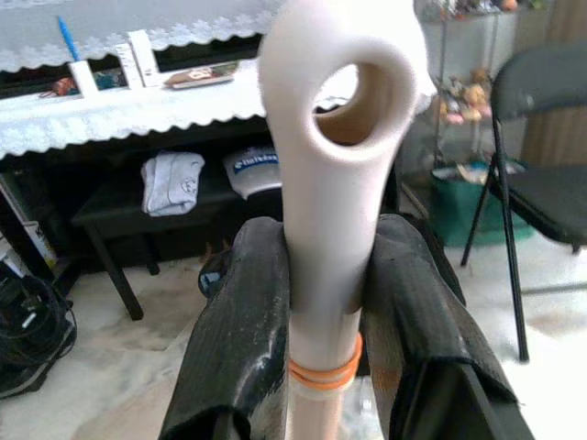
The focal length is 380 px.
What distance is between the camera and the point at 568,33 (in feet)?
3.971

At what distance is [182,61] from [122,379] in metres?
0.937

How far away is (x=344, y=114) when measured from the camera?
69 millimetres

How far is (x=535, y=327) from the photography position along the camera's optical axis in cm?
101.6

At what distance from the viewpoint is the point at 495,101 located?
919 millimetres

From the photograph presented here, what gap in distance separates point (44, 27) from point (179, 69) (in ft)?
1.245

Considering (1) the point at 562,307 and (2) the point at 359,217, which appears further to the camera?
(1) the point at 562,307

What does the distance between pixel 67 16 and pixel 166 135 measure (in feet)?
1.547

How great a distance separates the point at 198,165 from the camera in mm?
1068

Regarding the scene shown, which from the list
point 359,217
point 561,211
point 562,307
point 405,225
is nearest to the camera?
point 359,217

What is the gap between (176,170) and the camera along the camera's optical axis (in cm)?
102.0

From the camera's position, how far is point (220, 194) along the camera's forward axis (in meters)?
1.014

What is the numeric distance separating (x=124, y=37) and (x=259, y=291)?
1.244m

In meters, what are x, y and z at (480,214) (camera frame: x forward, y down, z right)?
(1.054, -0.007, 0.522)

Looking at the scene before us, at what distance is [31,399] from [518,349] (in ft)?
4.310

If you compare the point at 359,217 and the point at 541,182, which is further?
the point at 541,182

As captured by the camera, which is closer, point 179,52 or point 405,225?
point 405,225

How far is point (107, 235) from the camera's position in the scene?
3.498 ft

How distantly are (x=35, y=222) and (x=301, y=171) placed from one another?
1.554 m

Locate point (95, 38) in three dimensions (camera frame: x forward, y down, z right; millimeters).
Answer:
(1076, -518, -577)

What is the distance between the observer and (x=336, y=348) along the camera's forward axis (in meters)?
0.102

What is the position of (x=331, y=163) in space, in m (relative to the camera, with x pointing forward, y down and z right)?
(0.065, -0.009, 0.006)

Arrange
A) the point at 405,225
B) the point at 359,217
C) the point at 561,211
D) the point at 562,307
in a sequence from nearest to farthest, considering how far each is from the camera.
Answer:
the point at 359,217 → the point at 405,225 → the point at 561,211 → the point at 562,307
